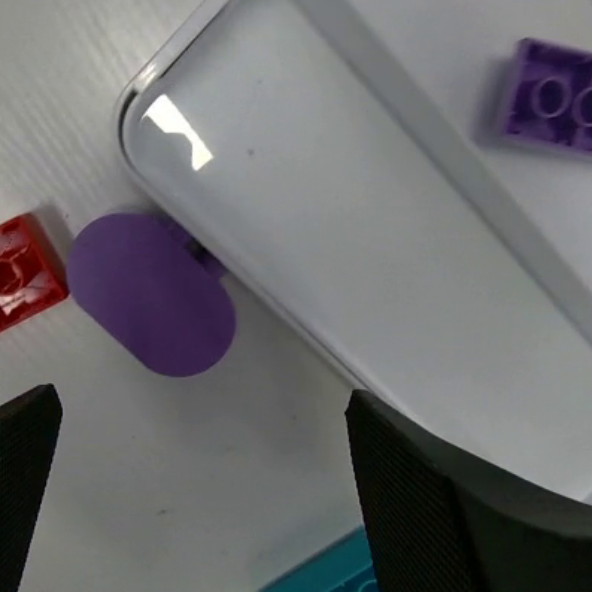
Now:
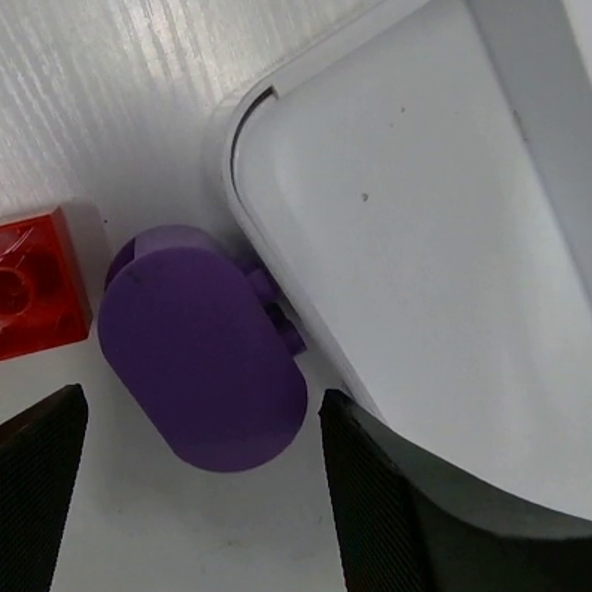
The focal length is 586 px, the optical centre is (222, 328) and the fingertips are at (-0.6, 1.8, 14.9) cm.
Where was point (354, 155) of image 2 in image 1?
[232, 123]
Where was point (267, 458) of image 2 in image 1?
[217, 359]
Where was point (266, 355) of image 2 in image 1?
[193, 281]
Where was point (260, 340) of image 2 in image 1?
[185, 271]
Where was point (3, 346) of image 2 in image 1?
[11, 316]
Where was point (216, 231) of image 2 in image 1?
[143, 204]
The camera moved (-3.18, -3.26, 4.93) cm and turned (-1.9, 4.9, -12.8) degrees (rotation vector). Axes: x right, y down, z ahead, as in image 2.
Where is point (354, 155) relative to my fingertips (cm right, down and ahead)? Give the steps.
In image 1: (232, 123)
Lens distortion: small
Corrected for the turn = (232, 123) rotated by (1.9, -4.9, 12.8) degrees = (230, 103)
Parallax in x = 230 - 354 = -124 px
Pixels from centre = 230 - 222 = 8 px
Depth = (focal length * move right - pixels from centre * move ahead) / parallax = (586 * (-3.18) - 8 * 4.93) / (-124) = (-1863.48 - 39.44) / (-124) = -1902.92 / (-124) = 15.3 cm
Right of the camera = (x - centre x) * depth / focal length = (354 - 222) * 15.3 / 586 = 3.4 cm
Down from the camera = (y - centre y) * depth / focal length = (155 - 328) * 15.3 / 586 = -4.5 cm
From the fingertips = (right, down, depth) - fingertips = (3.4, -4.5, 15.3) - (-0.6, 1.8, 14.9) = (4.0, -6.3, 0.4) cm
If I closed now, would that point be between the fingertips? no
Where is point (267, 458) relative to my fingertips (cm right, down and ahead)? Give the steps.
In image 1: (217, 359)
Lens distortion: small
Corrected for the turn = (217, 359) rotated by (1.9, -4.9, 12.8) degrees = (163, 332)
Parallax in y = 332 - 458 = -126 px
Pixels from centre = 332 - 328 = 4 px
Depth = (focal length * move down - pixels from centre * move ahead) / parallax = (586 * (-3.26) - 4 * 4.93) / (-126) = (-1910.36 - 19.72) / (-126) = -1930.08 / (-126) = 15.3 cm
Right of the camera = (x - centre x) * depth / focal length = (267 - 222) * 15.3 / 586 = 1.2 cm
Down from the camera = (y - centre y) * depth / focal length = (458 - 328) * 15.3 / 586 = 3.4 cm
From the fingertips = (right, down, depth) - fingertips = (1.2, 3.4, 15.3) - (-0.6, 1.8, 14.9) = (1.8, 1.6, 0.4) cm
If I closed now, would that point be between the fingertips? maybe
